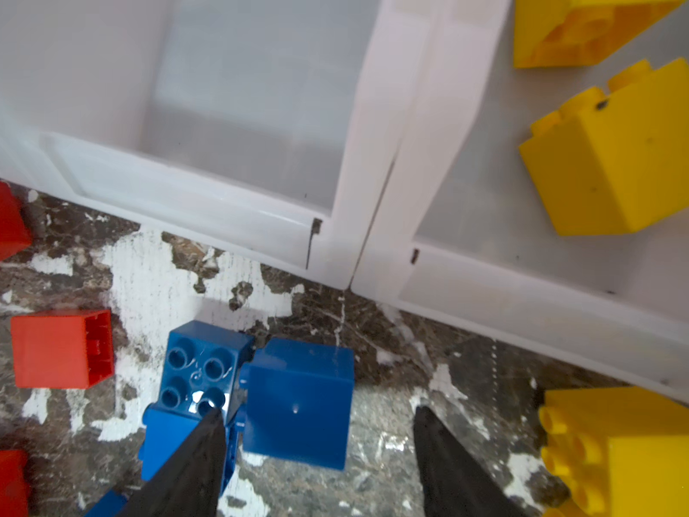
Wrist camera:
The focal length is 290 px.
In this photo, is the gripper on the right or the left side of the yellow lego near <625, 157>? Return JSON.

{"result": "left"}

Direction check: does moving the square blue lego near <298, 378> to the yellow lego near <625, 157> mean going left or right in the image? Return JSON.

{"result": "right"}

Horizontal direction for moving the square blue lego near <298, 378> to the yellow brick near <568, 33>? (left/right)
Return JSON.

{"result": "right"}

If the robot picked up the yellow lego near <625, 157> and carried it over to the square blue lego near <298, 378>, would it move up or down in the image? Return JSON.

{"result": "down"}

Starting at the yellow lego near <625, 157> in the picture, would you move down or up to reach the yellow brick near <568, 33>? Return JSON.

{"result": "up"}

